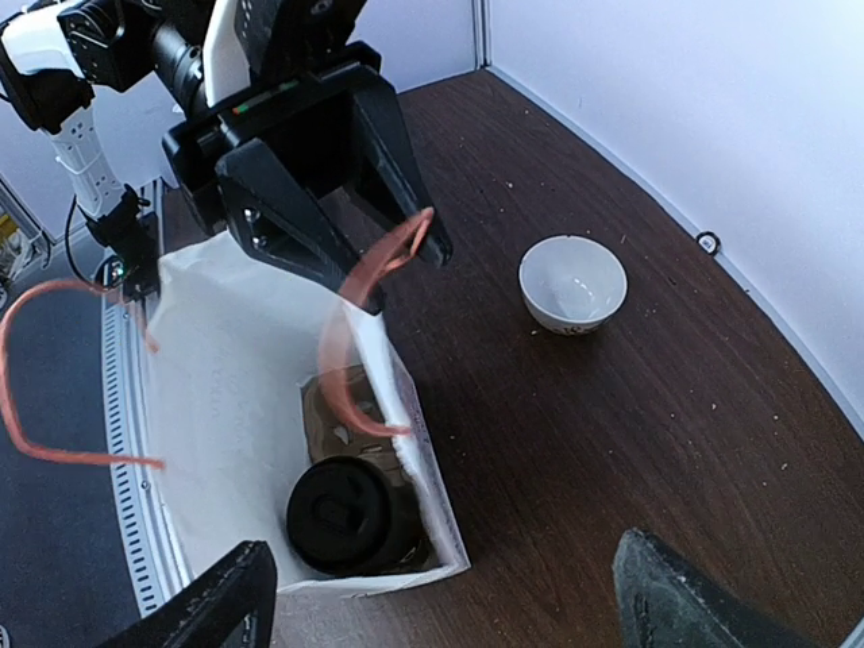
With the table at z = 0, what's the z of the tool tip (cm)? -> approx. 33.7 cm
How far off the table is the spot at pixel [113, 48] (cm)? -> approx. 39.3 cm
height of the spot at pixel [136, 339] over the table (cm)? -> approx. 0.0 cm
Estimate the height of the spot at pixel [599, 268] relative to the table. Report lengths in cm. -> approx. 4.8 cm
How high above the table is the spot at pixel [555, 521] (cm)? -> approx. 0.0 cm
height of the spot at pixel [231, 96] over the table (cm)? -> approx. 37.1 cm
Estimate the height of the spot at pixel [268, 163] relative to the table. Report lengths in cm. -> approx. 35.5 cm
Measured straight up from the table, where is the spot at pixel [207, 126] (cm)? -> approx. 36.6 cm
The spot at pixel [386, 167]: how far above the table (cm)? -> approx. 33.7 cm
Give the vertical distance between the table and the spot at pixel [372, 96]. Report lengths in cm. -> approx. 35.5 cm
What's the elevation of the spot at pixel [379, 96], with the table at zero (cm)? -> approx. 35.4 cm
